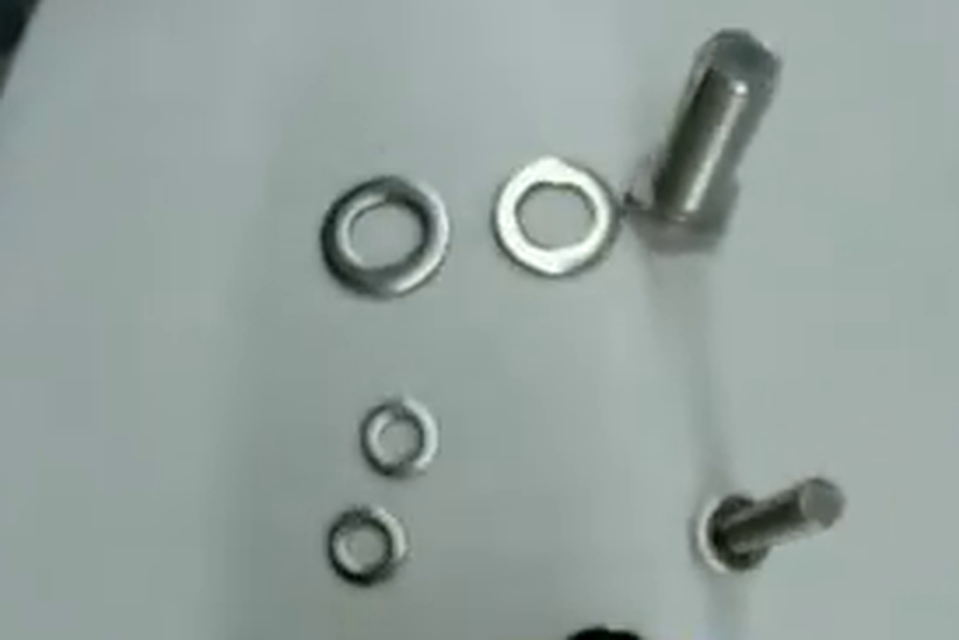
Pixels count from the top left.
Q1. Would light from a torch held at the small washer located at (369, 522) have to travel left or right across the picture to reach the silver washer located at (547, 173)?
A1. Right

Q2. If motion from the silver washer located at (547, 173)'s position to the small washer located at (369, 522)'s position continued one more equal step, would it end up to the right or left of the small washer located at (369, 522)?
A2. Left

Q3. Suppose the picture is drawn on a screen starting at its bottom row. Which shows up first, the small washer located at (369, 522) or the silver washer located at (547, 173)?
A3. The small washer

